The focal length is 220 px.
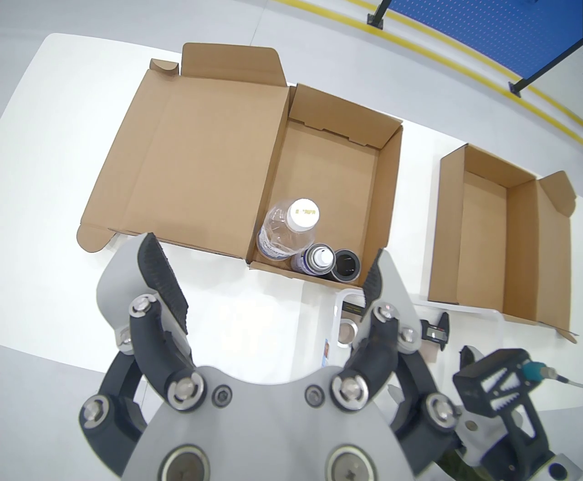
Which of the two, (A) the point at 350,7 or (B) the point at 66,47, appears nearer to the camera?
(B) the point at 66,47

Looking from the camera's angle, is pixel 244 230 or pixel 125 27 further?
pixel 125 27

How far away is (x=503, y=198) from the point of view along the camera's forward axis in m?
0.488

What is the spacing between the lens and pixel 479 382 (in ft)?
0.545

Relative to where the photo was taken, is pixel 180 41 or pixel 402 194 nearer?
pixel 402 194

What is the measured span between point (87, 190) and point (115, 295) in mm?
393

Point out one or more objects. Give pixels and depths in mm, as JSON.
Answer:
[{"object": "box", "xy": [328, 173], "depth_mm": 425}]

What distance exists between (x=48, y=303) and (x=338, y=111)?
0.594 m

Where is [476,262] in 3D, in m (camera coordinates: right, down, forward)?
(0.434, 0.042, 0.451)

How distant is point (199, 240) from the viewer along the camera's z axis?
32.0 centimetres

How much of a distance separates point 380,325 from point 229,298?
0.319 metres

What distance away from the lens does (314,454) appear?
4.6cm

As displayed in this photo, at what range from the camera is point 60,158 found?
1.175ft

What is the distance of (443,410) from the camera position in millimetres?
62

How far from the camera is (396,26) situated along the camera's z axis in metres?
1.644

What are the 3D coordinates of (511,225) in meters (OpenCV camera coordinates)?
(0.545, -0.041, 0.468)

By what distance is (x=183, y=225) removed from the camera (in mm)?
326

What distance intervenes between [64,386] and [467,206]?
5.456ft
